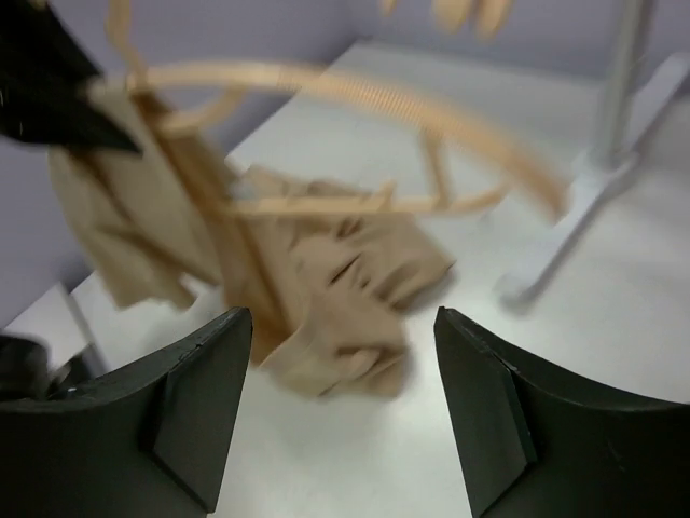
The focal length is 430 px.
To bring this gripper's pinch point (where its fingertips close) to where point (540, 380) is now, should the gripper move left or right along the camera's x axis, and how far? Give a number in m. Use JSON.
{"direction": "right", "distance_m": 0.038}

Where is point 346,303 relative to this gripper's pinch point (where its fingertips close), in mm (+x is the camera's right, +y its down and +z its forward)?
(6, 28, 295)

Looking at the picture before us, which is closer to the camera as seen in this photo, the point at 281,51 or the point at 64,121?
the point at 64,121

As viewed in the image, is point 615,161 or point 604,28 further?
point 604,28

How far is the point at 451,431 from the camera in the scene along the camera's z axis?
1.199 feet

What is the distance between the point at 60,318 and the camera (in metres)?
0.644

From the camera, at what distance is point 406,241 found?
0.480 m

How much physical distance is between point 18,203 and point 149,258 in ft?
1.244

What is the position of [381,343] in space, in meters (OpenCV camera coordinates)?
(0.038, 0.081, 0.401)

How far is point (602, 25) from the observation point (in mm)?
527

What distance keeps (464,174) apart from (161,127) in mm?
386

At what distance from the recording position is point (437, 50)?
0.735 m

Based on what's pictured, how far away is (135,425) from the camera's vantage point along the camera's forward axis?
0.068 meters

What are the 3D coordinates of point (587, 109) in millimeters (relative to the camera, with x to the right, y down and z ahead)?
(310, -186, 531)

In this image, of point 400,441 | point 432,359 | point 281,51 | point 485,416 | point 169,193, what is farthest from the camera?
point 281,51

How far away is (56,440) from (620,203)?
1.676ft

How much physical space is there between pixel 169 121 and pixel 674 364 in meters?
0.416

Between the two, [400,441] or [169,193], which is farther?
[400,441]

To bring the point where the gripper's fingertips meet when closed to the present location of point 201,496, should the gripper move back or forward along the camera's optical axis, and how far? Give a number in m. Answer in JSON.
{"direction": "back", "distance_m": 0.050}

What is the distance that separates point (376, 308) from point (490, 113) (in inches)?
13.81

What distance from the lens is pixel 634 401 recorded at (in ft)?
0.211

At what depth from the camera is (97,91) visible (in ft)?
0.852

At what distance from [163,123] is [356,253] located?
267 millimetres

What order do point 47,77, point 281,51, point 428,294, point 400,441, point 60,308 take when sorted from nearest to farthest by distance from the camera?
point 47,77
point 400,441
point 428,294
point 60,308
point 281,51

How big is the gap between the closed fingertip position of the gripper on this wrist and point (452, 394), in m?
0.045

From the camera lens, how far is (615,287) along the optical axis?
1.273 feet

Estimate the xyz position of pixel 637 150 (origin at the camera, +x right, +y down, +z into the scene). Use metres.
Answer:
(0.330, -0.119, 0.467)
